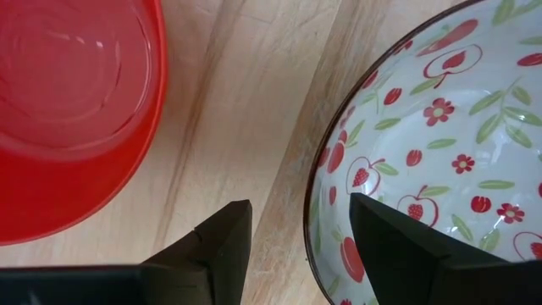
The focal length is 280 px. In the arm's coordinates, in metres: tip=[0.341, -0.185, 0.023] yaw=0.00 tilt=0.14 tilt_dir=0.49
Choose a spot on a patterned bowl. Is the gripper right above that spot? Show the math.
Patterned bowl: at (432, 144)
Where the gripper would land: (287, 179)
Gap right in the picture ≈ 0.059 m
Gap up in the picture ≈ 0.021 m
Picture right, in the arm's axes = (cos(yaw), sin(yaw)) = (cos(0.00), sin(0.00)) = (1.000, 0.000)
Picture up, in the arm's axes = (-sin(yaw), cos(yaw)) = (0.000, 1.000)
Move = gap right × picture right + gap up × picture up = 0.059 × (1.000, 0.000) + 0.021 × (0.000, 1.000) = (0.059, 0.021) m
Target = tip + move = (0.341, -0.185) + (0.059, 0.021) = (0.400, -0.164) m
Distance to move = √(0.059² + 0.021²) = 0.063 m
Lined up (within 0.02 m)? 0.063 ≥ 0.02, so no
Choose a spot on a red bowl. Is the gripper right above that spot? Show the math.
Red bowl: at (83, 69)
Where the gripper would land: (287, 179)
Gap right in the picture ≈ -0.086 m
Gap up in the picture ≈ 0.052 m
Picture right, in the arm's axes = (cos(yaw), sin(yaw)) = (cos(0.00), sin(0.00)) = (1.000, 0.000)
Picture up, in the arm's axes = (-sin(yaw), cos(yaw)) = (0.000, 1.000)
Move = gap right × picture right + gap up × picture up = -0.086 × (1.000, 0.000) + 0.052 × (0.000, 1.000) = (-0.086, 0.052) m
Target = tip + move = (0.341, -0.185) + (-0.086, 0.052) = (0.255, -0.133) m
Distance to move = √((-0.086)² + 0.052²) = 0.100 m
Lined up (within 0.02 m)? 0.100 ≥ 0.02, so no
